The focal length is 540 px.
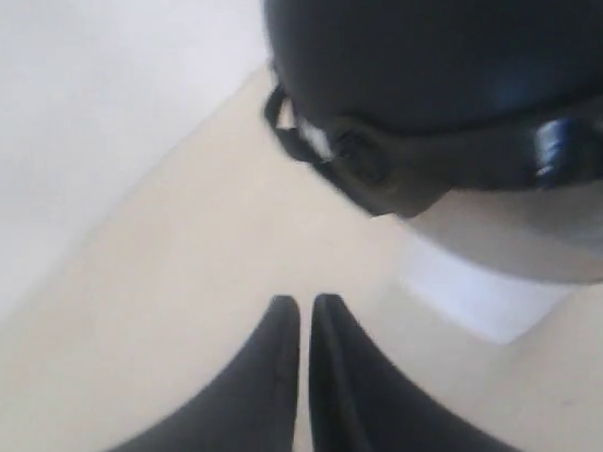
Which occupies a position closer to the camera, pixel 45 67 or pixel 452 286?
pixel 452 286

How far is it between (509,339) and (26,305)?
614mm

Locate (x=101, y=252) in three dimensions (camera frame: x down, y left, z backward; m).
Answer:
(0.036, 0.274, -0.744)

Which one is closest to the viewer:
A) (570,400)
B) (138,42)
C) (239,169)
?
(570,400)

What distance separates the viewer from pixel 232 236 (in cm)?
68.2

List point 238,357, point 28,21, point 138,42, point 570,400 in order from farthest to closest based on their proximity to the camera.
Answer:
point 138,42, point 28,21, point 570,400, point 238,357

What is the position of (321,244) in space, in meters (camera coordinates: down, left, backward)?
(0.021, -0.024, -0.631)

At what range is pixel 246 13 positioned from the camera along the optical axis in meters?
0.739

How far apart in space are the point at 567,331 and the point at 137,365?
45.9cm

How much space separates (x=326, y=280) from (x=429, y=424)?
1.763ft

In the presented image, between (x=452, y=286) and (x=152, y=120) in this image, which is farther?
(x=152, y=120)

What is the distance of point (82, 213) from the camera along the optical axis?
72.7 centimetres

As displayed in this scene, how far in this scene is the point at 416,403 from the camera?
0.245 feet

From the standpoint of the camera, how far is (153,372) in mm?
620

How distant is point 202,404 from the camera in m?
0.073

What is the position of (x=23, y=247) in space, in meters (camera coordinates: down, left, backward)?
(0.027, 0.352, -0.691)

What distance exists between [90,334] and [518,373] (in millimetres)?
496

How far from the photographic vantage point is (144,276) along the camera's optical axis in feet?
2.281

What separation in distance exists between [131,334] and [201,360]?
10.8 centimetres

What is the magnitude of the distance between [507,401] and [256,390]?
460 mm

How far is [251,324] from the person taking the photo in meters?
0.607

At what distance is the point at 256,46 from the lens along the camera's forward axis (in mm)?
782
